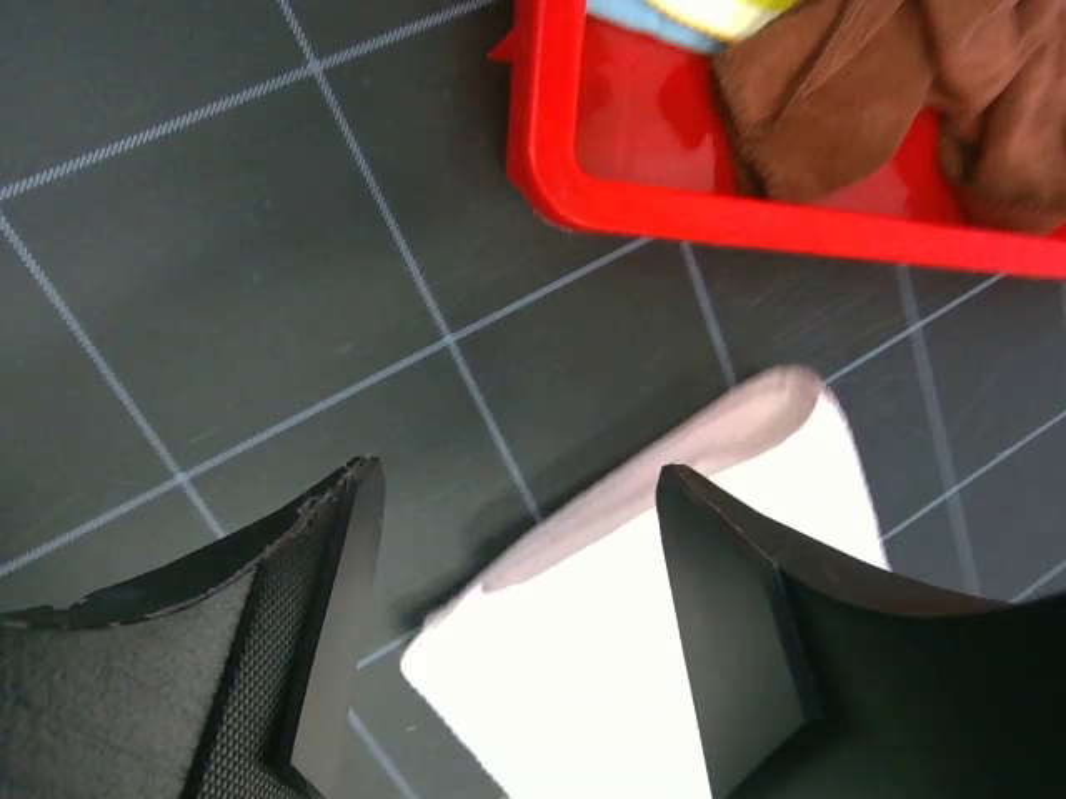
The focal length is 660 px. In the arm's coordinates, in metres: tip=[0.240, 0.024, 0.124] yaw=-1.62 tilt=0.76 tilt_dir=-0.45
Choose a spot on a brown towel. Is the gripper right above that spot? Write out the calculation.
Brown towel: at (826, 87)
Going straight down, the gripper lands at: (421, 399)
Offset right in the picture ≈ 0.148 m
Offset up in the picture ≈ 0.116 m
Picture right, in the arm's axes = (cos(yaw), sin(yaw)) = (cos(-1.62), sin(-1.62)) = (-0.049, -0.999)
Picture up, in the arm's axes = (-sin(yaw), cos(yaw)) = (0.999, -0.049)
Move = offset right * picture right + offset up * picture up = 0.148 * (-0.049, -0.999) + 0.116 * (0.999, -0.049) = (0.109, -0.154) m
Target = tip + move = (0.240, 0.024) + (0.109, -0.154) = (0.349, -0.130) m
Distance to move = sqrt(0.109^2 + (-0.154)^2) = 0.189 m
Lined up (within 0.02 m)? 0.189 >= 0.02, so no
